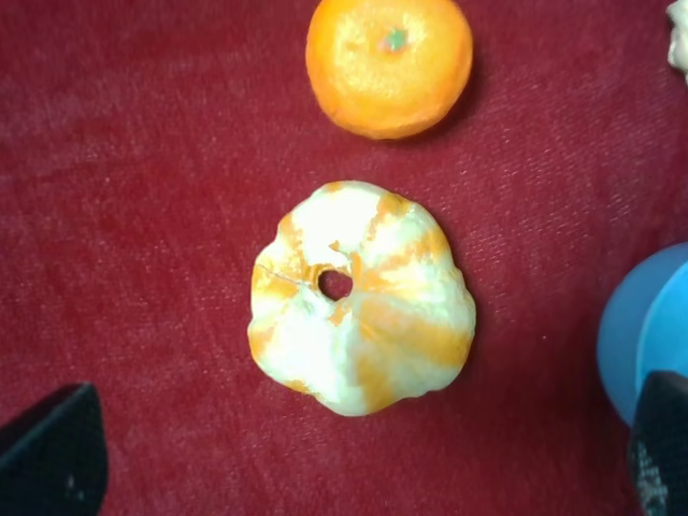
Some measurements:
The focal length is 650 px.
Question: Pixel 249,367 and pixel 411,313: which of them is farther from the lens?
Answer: pixel 249,367

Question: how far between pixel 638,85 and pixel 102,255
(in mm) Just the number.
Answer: 280

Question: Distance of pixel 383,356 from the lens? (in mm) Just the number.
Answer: 284

